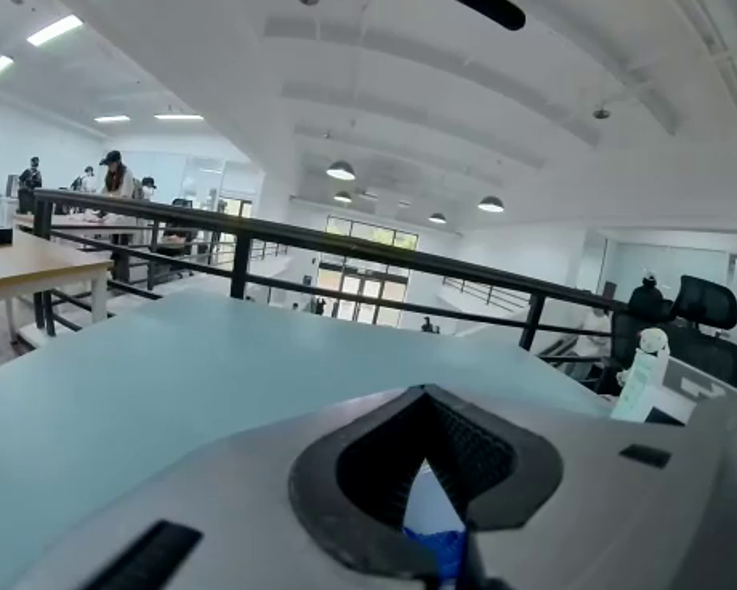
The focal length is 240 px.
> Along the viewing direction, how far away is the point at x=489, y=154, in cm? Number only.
429.7
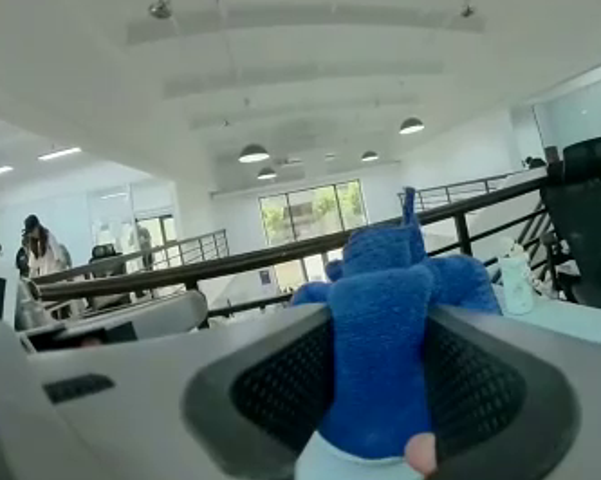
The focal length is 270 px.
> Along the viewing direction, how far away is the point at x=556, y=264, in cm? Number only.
112.9
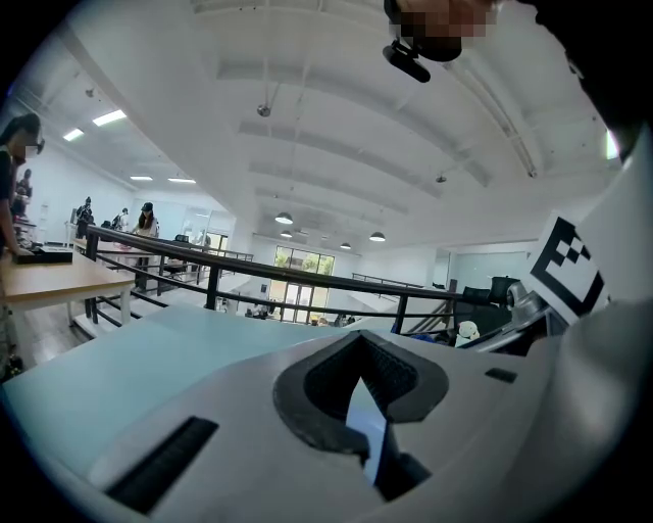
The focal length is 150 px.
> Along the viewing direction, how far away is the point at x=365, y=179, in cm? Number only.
408.7
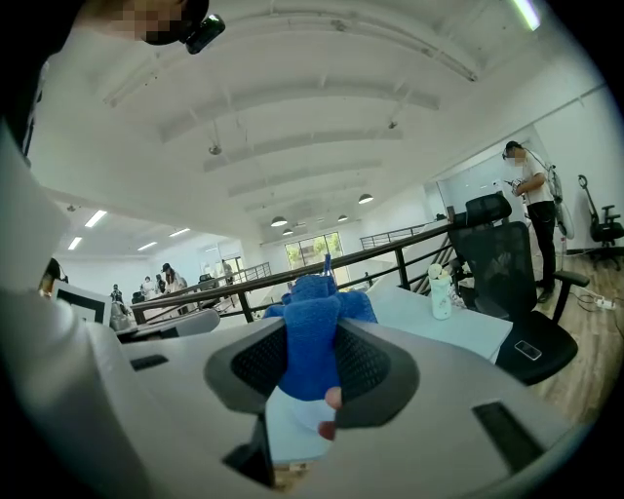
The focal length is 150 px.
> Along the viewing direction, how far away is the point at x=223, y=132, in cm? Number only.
218.8
